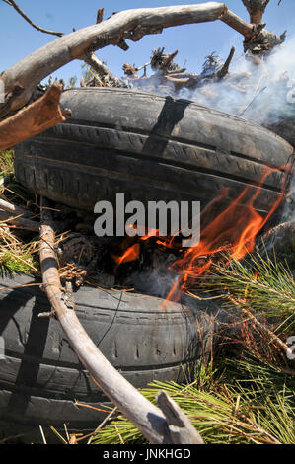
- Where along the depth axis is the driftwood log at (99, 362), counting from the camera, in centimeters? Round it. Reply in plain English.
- From where the picture was taken, the driftwood log at (99, 362) is about 77 cm away.
